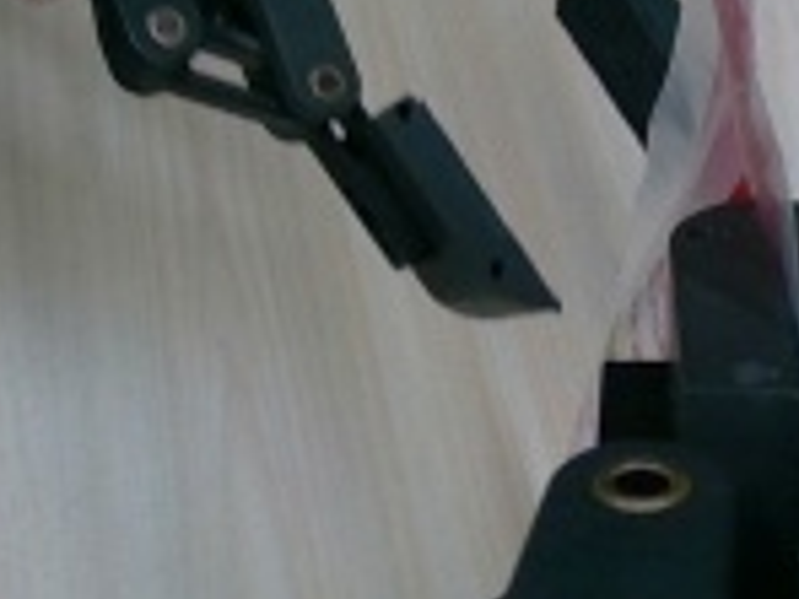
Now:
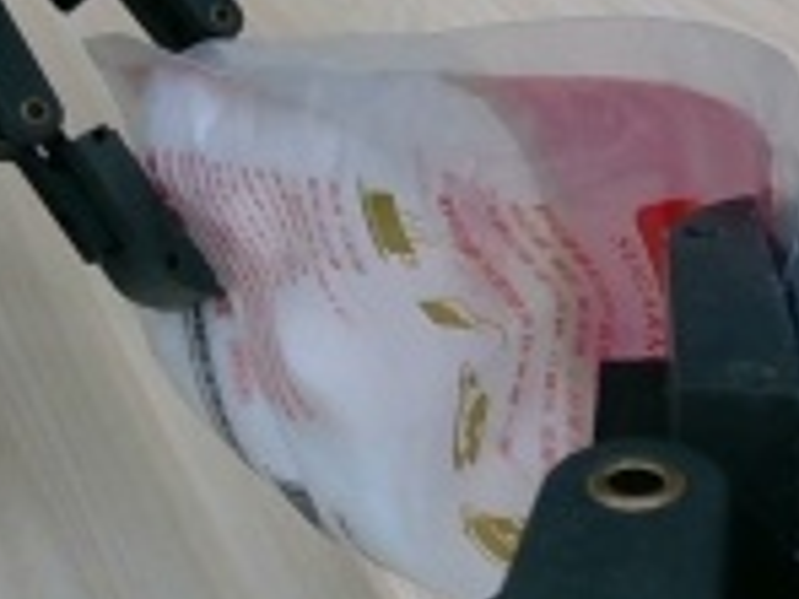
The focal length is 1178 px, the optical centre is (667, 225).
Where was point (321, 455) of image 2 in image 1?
out of view
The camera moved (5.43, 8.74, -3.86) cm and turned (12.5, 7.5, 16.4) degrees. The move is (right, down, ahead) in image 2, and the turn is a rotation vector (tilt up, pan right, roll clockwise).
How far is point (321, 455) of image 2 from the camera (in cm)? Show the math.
In image 1: out of view, so can't triangulate
Depth ≈ 20.7 cm
